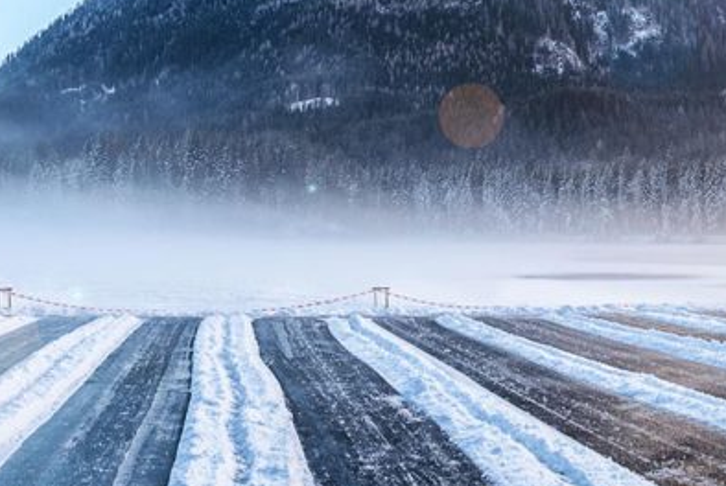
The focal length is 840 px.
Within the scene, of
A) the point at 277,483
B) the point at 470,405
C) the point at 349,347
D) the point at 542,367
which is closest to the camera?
the point at 277,483

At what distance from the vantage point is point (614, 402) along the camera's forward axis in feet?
34.7

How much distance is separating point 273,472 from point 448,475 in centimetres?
154

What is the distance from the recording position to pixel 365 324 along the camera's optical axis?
19310 mm

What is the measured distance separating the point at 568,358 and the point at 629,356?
1146mm

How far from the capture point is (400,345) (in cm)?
1587

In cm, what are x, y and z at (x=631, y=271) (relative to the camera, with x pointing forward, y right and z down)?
(4439, 1370, 141)

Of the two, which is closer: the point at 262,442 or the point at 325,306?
the point at 262,442

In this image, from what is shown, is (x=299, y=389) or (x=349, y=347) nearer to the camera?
(x=299, y=389)

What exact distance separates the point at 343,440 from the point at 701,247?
234 ft

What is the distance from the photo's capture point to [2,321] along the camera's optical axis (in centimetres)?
1955

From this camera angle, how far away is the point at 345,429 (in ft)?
30.3

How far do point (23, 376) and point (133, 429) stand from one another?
3938 millimetres

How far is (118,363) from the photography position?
1373cm

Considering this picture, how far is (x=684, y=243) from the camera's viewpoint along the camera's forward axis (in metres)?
81.0

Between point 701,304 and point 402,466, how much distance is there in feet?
61.7

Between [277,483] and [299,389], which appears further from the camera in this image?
[299,389]

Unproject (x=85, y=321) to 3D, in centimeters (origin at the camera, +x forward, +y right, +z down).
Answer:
(2033, -685, 192)

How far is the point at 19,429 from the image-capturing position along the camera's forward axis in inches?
355

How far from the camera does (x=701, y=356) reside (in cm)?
1426

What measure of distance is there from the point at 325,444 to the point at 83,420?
118 inches

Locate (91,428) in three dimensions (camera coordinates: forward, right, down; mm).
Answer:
(9238, -3027, 2051)

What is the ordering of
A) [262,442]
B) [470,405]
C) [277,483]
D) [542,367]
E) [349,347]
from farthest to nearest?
[349,347], [542,367], [470,405], [262,442], [277,483]
